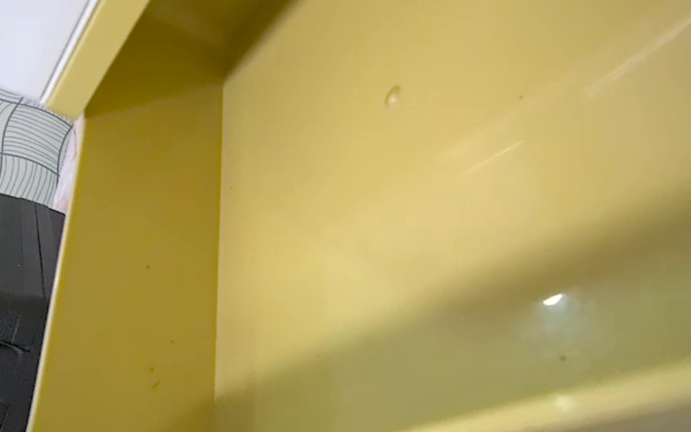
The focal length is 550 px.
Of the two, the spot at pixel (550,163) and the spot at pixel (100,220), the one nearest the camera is the spot at pixel (550,163).
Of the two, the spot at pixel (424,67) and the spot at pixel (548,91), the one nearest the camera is the spot at pixel (548,91).
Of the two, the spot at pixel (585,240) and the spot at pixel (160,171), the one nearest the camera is the spot at pixel (585,240).
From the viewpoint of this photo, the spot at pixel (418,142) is 135 millimeters away.
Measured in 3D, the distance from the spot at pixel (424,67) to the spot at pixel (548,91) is 39 millimeters.
